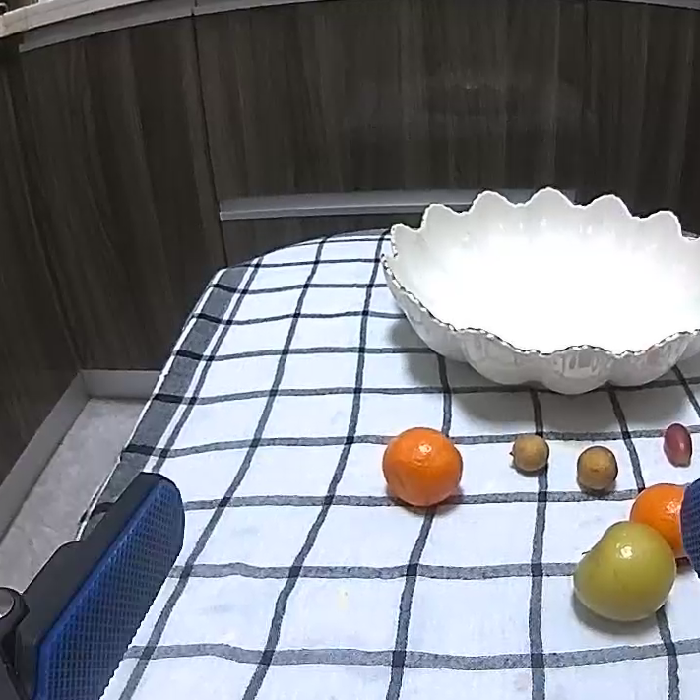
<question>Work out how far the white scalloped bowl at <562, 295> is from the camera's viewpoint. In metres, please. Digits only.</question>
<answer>0.536</answer>
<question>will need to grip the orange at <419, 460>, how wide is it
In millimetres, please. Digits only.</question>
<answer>42</answer>
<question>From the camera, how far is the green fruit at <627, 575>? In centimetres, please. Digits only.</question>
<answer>23.3</answer>
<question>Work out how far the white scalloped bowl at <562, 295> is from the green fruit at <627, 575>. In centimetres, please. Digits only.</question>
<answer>33.0</answer>
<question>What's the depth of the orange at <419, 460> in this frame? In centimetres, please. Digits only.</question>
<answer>31.4</answer>
